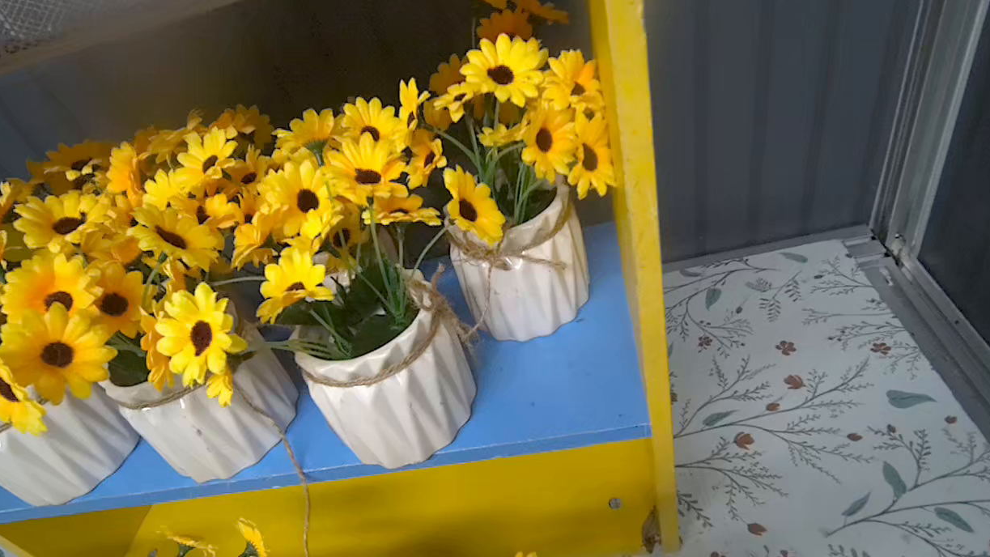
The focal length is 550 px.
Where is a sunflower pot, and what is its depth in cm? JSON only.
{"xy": [393, 414], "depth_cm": 30.3}
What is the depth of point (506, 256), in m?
0.336
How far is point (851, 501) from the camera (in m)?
0.397
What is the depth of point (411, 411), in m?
0.305
